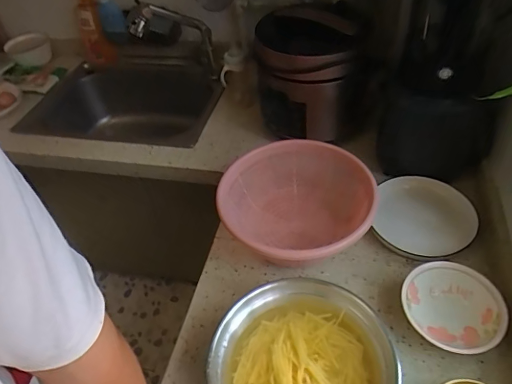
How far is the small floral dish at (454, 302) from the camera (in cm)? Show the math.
Endpoints: (402, 307), (507, 307)
Actual span ≈ 16.9 cm
Span in the image = 507 − 402 = 105 px
Focal length ≈ 400 px
Distance = focal length × actual span ÷ span in the image = 400 × 16.9 ÷ 105 = 64.4 cm
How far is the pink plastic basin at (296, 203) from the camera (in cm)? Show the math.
Endpoints: (215, 202), (376, 202)
Actual span ≈ 31.5 cm
Span in the image = 376 − 215 = 161 px
Distance = focal length × actual span ÷ span in the image = 400 × 31.5 ÷ 161 = 78.3 cm
